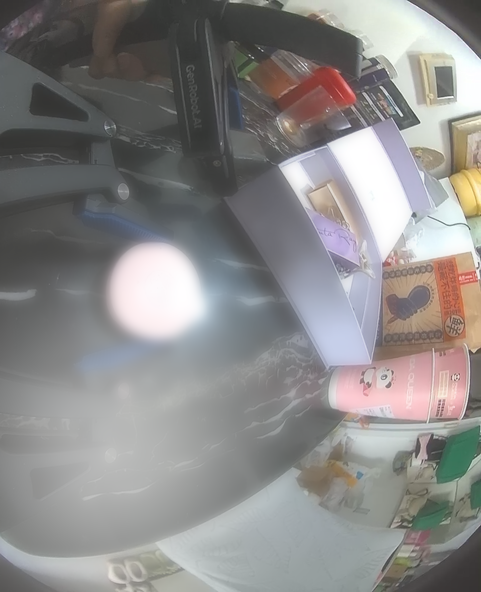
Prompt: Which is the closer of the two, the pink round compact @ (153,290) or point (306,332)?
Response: the pink round compact @ (153,290)

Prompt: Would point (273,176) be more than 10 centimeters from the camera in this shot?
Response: yep

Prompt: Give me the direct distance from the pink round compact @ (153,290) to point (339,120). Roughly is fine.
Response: 36 centimeters

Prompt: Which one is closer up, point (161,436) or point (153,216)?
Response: point (161,436)

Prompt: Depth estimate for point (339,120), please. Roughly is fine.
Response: 24 centimeters

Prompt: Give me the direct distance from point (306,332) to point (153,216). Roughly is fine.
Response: 18 centimeters

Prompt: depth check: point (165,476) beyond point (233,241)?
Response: nope

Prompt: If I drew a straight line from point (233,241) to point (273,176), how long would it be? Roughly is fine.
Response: 6 centimeters

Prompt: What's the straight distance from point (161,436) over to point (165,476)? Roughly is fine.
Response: 3 centimeters

